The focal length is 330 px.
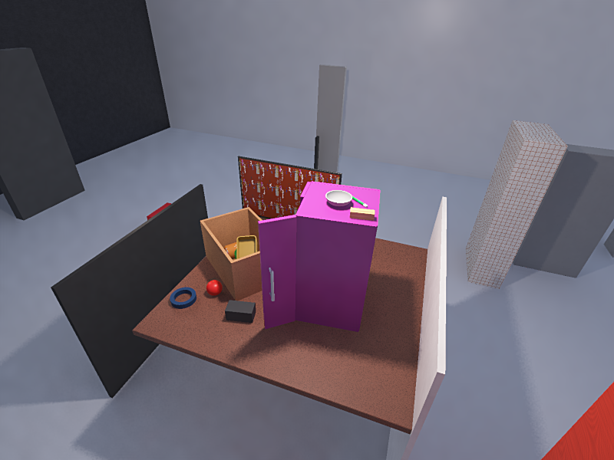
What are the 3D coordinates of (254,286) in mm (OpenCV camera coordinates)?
(-237, 254, 1502)

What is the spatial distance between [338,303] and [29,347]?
2.023 meters

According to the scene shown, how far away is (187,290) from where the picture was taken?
1.504 m

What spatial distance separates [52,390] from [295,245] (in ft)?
5.627

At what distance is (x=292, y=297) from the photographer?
1.315 meters

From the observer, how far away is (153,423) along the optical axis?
1702mm

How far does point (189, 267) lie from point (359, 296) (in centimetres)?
138.4

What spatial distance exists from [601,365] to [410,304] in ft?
5.107

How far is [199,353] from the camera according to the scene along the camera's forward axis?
1.259 m

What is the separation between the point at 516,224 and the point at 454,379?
44.76 inches

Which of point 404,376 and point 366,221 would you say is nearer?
point 366,221

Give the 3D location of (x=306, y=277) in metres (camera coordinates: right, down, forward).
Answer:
(-0.001, 0.178, 1.260)

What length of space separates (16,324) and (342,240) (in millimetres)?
2361

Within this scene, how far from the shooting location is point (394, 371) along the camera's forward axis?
48.00 inches

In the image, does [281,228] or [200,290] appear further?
[200,290]

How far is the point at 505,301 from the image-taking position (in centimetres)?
250.0

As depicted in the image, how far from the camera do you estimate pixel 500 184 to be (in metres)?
2.358

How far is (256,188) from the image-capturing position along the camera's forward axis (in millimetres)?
1791

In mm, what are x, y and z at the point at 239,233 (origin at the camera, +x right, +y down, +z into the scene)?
(-361, 18, 1775)

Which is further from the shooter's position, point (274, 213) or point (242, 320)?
point (274, 213)

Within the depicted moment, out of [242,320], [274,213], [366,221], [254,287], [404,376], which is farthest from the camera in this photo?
[274,213]

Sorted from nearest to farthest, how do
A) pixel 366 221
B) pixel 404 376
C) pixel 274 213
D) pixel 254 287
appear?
pixel 366 221, pixel 404 376, pixel 254 287, pixel 274 213

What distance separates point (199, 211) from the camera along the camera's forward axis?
86.77 inches
